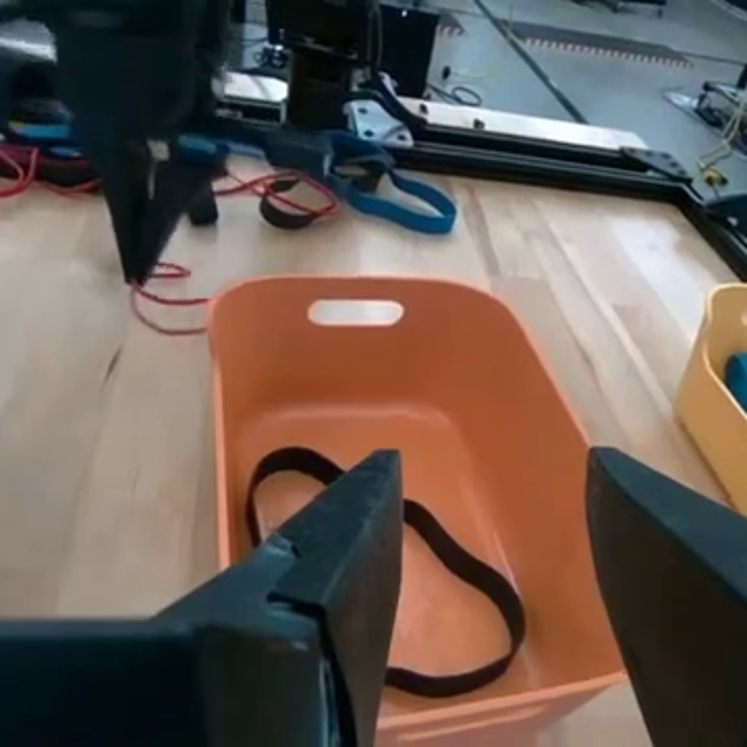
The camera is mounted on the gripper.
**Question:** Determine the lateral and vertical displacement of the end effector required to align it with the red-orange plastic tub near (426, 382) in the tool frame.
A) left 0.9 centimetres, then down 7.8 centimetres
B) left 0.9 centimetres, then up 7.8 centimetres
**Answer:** A

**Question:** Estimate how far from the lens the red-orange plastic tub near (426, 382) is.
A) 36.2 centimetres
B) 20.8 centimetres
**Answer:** A

